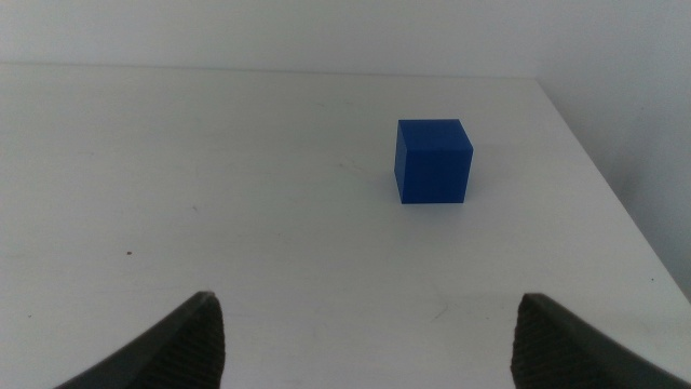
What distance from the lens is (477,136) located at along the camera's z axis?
0.493 m

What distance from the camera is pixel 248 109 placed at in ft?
1.764

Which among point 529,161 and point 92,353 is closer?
point 92,353

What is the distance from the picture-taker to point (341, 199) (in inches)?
15.86

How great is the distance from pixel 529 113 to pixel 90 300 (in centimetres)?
45.9

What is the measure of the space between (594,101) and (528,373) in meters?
0.609

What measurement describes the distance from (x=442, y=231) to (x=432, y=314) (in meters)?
0.084

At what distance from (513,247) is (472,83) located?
1.009 ft

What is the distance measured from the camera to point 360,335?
0.289 meters

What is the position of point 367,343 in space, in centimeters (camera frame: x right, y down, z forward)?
(1.7, 8.5, 28.5)

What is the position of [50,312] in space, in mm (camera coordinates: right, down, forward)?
(-177, 71, 301)

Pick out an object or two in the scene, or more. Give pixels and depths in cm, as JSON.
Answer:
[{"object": "blue cube", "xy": [432, 161], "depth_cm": 37.5}]

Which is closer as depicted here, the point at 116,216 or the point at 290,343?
the point at 290,343

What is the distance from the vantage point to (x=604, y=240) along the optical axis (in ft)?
1.191

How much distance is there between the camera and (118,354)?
0.084 m

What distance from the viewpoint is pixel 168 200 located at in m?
0.397

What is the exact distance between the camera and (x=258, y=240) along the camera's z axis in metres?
0.358

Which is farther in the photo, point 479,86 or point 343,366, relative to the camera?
point 479,86
